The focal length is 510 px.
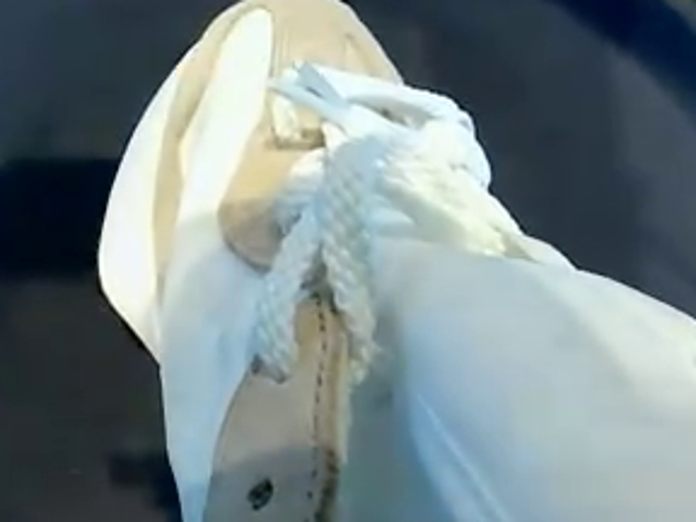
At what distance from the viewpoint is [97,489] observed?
0.209 meters

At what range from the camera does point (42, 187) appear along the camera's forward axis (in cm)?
24.4

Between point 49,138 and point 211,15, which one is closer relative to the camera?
point 49,138

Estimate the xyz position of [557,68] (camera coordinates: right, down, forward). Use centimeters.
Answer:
(13.7, -12.2, 28.7)

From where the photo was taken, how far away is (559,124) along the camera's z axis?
277 mm

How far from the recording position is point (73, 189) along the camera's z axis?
24.5 centimetres

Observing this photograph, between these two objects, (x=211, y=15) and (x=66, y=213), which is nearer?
(x=66, y=213)

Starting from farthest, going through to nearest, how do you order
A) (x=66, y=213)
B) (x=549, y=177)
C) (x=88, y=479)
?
(x=549, y=177), (x=66, y=213), (x=88, y=479)

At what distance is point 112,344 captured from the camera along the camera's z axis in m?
0.227

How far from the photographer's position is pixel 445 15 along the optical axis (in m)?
0.288

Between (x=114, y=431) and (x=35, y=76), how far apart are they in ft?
0.732

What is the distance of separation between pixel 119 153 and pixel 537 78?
245mm

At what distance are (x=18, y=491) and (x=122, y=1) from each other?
11.97 inches

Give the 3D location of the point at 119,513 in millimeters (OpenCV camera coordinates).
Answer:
(-107, 122, 207)

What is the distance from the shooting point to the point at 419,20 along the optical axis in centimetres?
28.6

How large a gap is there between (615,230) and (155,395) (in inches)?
10.35

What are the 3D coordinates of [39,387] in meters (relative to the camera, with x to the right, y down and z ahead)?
(-0.154, 0.061, 0.218)

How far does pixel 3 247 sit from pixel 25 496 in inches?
5.47

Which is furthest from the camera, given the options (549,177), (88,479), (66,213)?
(549,177)

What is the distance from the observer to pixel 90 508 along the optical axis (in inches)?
8.12

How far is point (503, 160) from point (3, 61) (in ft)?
1.014

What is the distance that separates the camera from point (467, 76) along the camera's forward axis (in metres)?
0.278

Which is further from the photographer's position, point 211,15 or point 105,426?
point 211,15
